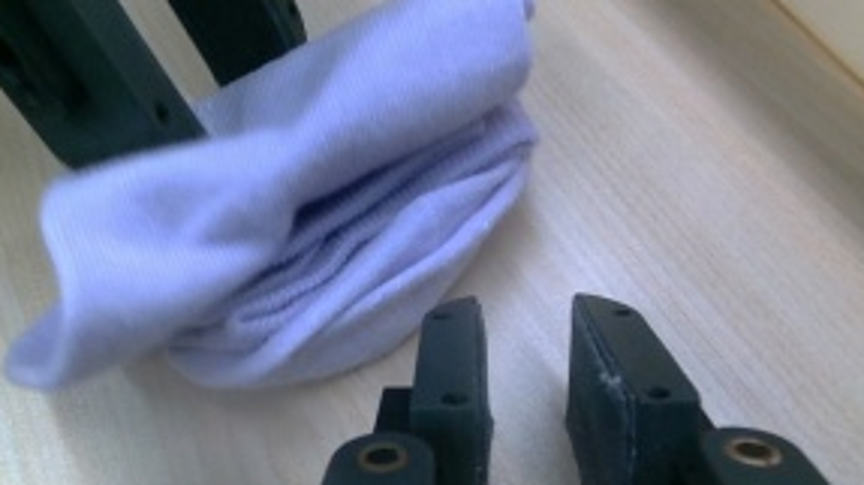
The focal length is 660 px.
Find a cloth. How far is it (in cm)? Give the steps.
Location: (263, 245)
Edge pixels: (8, 370), (520, 108)
Span in the image = √((520 - 8)² + (370 - 108)²) = 575 px
Actual span ≈ 9.9 cm
Depth = focal length × actual span / span in the image = 660 × 9.9 / 575 = 11.4 cm
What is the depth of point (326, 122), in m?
0.101
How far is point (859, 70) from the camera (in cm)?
14.1
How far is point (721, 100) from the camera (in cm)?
14.7
